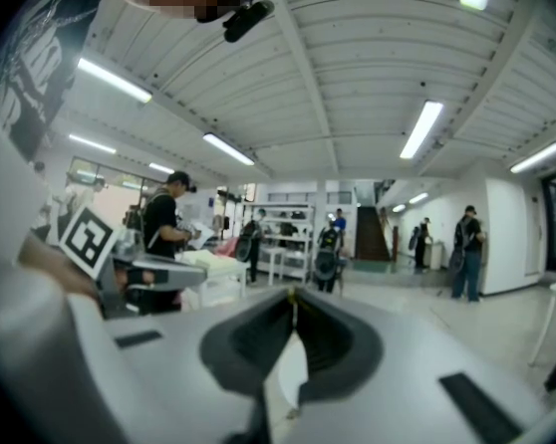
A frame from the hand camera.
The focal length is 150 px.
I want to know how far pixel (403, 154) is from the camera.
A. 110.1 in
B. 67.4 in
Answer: B. 67.4 in
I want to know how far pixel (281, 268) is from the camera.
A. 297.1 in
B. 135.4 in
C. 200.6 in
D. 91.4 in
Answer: B. 135.4 in
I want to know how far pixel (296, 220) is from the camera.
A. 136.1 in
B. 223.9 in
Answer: A. 136.1 in
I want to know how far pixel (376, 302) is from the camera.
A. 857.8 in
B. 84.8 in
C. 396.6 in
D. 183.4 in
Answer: B. 84.8 in
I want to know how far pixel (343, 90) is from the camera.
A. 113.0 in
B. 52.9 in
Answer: B. 52.9 in
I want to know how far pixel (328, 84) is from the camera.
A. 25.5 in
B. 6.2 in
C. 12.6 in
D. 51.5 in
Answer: D. 51.5 in
